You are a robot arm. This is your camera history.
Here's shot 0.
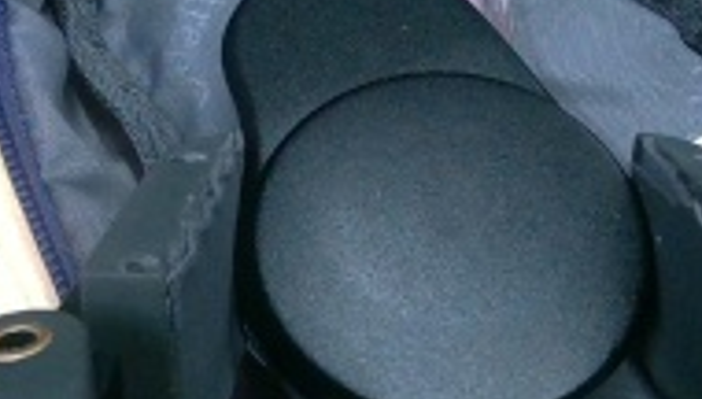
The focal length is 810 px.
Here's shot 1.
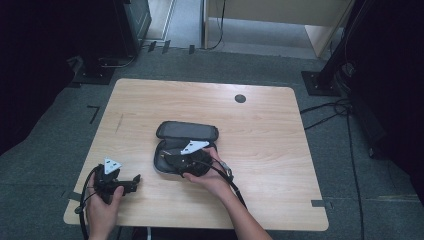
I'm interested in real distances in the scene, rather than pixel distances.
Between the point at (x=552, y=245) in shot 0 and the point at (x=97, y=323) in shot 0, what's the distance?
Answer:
1.9 inches
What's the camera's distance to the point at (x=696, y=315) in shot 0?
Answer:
3.2 inches
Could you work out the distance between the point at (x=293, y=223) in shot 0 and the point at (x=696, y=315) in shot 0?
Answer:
1.7 inches
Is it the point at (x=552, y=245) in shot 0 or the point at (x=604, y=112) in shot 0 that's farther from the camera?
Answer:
the point at (x=604, y=112) in shot 0
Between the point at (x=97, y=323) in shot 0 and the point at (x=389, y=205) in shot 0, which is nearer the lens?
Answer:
the point at (x=97, y=323) in shot 0
